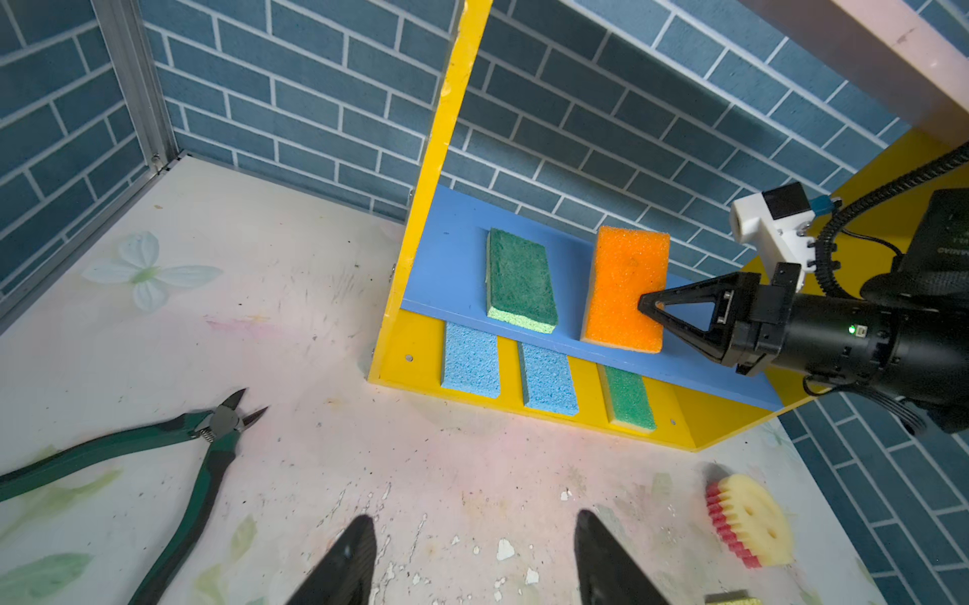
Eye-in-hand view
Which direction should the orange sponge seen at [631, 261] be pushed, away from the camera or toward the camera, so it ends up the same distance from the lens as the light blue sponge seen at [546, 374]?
away from the camera
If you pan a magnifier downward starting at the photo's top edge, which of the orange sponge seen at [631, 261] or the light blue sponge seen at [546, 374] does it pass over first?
the orange sponge
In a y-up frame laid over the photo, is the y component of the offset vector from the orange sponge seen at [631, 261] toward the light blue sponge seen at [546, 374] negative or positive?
negative
